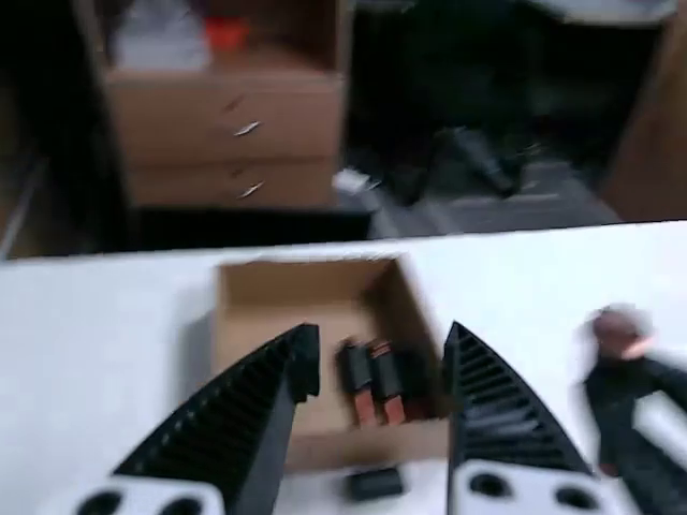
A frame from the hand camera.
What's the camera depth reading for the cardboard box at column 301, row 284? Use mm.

422

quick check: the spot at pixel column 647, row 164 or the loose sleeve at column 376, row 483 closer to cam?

loose sleeve at column 376, row 483

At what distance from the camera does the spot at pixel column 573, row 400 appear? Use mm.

390

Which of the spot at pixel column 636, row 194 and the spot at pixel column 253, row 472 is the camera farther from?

spot at pixel column 636, row 194

